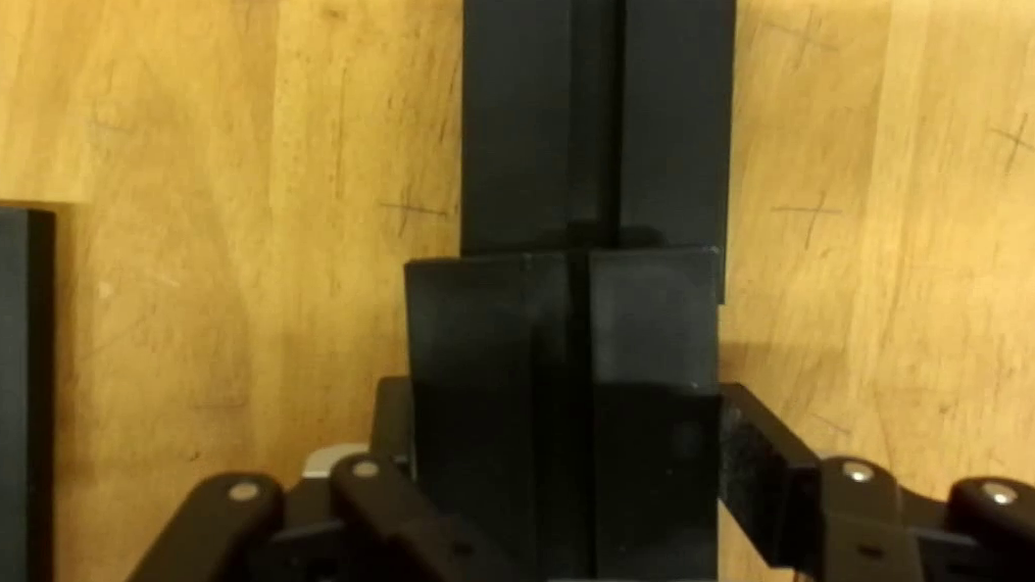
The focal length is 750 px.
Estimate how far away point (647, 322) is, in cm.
15.2
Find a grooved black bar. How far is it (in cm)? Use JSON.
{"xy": [682, 81], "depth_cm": 15.7}
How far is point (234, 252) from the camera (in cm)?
19.7
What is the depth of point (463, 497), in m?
0.16
